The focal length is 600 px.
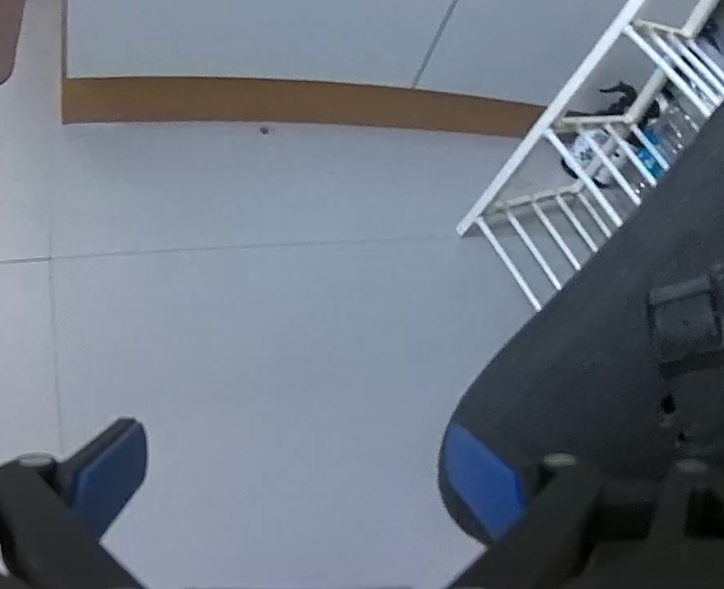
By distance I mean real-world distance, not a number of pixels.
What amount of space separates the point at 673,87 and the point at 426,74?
499 mm

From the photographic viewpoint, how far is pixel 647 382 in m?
0.22

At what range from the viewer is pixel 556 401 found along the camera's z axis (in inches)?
9.45

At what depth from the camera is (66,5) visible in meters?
0.55

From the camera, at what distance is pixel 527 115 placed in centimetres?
99.7

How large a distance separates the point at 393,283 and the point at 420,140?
30.4cm

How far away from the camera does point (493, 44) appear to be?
81.3 cm

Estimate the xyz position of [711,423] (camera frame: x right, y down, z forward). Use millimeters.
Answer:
(150, 54, 218)

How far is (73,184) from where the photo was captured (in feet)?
2.18

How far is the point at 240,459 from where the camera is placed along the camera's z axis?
0.56m

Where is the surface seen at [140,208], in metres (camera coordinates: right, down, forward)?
(-0.266, -0.104, 0.681)

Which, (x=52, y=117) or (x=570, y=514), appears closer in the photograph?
(x=570, y=514)

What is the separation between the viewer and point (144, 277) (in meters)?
0.63

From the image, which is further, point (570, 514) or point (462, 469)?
point (462, 469)

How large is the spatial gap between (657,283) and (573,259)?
2.318 ft

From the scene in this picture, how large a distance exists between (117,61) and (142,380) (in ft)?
1.28

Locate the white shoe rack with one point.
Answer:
(608, 170)

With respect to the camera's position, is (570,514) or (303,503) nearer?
(570,514)
